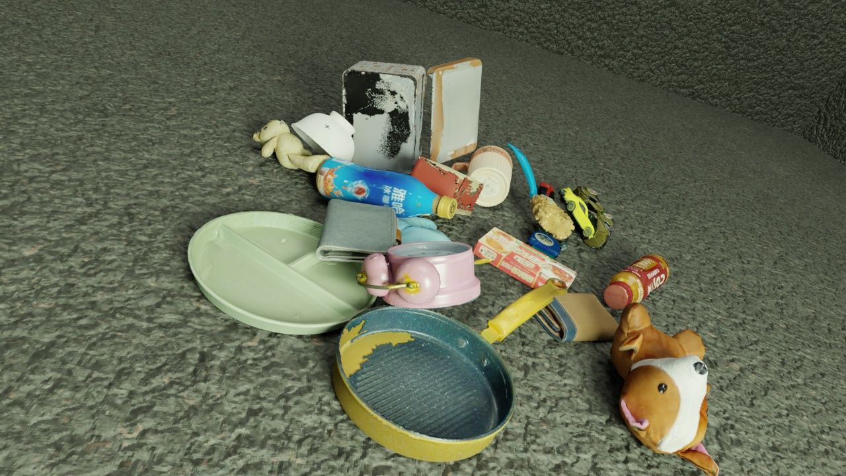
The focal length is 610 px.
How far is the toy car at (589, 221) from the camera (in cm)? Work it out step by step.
Endpoints: (569, 187), (601, 248)
Real size ~ 12.9 cm
Apparent size = sqrt((601 - 569)**2 + (248 - 187)**2) = 69 px
Depth = focal length * real size / apparent size = 610 * 12.9 / 69 = 114.0 cm
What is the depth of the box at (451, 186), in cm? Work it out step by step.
Endpoints: (412, 170), (476, 200)
Real size ~ 11.6 cm
Apparent size = sqrt((476 - 412)**2 + (200 - 170)**2) = 71 px
Depth = focal length * real size / apparent size = 610 * 11.6 / 71 = 99.7 cm
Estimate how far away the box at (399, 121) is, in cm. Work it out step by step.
Endpoints: (343, 114), (479, 114)
Real size ~ 23.9 cm
Apparent size = 479 - 343 = 136 px
Depth = focal length * real size / apparent size = 610 * 23.9 / 136 = 107.2 cm
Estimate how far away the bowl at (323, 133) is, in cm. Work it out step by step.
Endpoints: (290, 125), (354, 141)
Real size ~ 10.8 cm
Apparent size = sqrt((354 - 290)**2 + (141 - 125)**2) = 66 px
Depth = focal length * real size / apparent size = 610 * 10.8 / 66 = 99.8 cm
